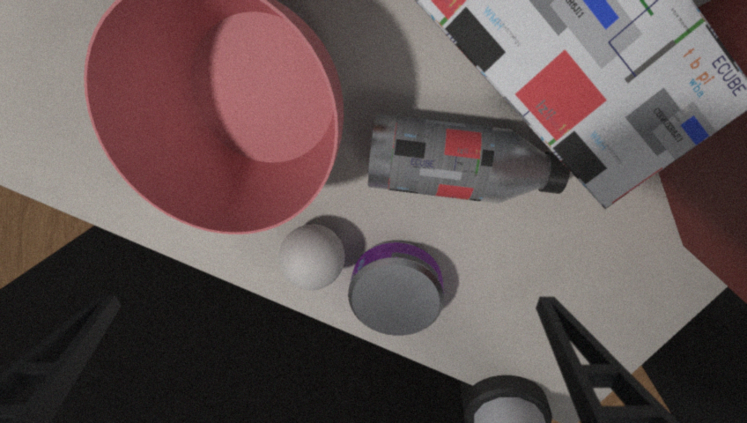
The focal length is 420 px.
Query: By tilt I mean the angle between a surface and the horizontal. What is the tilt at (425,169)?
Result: 1 deg.
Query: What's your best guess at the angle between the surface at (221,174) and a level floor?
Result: 76 deg.
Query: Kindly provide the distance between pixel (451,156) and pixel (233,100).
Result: 17.8 cm.
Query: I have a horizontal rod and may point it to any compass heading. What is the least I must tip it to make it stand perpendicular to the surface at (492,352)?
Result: 90 deg.
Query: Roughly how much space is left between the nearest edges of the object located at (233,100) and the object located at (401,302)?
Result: 9.1 cm.
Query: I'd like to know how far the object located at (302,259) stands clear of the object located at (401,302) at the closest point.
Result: 1.2 cm.
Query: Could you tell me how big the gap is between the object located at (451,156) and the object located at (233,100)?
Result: 2.1 cm.
